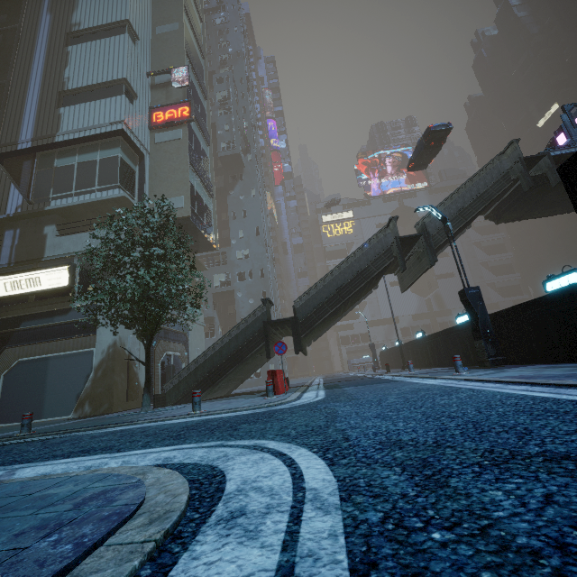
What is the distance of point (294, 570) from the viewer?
1029 mm

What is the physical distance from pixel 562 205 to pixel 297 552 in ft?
75.6

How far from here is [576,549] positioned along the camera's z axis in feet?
3.11

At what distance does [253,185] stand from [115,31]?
69.0 ft

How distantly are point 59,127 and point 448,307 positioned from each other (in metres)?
82.2

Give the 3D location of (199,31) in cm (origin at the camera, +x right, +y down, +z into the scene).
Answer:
(-1006, -2916, 3269)

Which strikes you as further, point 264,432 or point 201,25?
point 201,25

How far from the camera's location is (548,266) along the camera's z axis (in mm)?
75938

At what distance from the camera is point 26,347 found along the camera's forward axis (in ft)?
50.5

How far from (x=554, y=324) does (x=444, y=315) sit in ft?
258

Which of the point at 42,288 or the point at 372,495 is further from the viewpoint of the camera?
the point at 42,288

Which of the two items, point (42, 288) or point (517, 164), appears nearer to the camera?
point (517, 164)

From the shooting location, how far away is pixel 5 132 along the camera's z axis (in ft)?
65.3

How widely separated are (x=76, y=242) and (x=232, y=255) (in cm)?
2177

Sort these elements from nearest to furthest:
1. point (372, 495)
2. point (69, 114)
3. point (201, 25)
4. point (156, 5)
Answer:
point (372, 495), point (69, 114), point (156, 5), point (201, 25)

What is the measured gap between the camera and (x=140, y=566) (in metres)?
1.18

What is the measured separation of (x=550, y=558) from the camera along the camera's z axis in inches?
36.4

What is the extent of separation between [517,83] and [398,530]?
11276 cm

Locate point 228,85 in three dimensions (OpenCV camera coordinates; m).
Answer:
(-8.80, -29.84, 42.34)

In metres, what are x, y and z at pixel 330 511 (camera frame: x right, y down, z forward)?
(0.21, 1.10, 1.42)

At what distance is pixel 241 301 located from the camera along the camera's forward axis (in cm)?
3612

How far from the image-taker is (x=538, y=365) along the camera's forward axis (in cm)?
871

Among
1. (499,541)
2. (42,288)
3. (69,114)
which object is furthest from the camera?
(69,114)
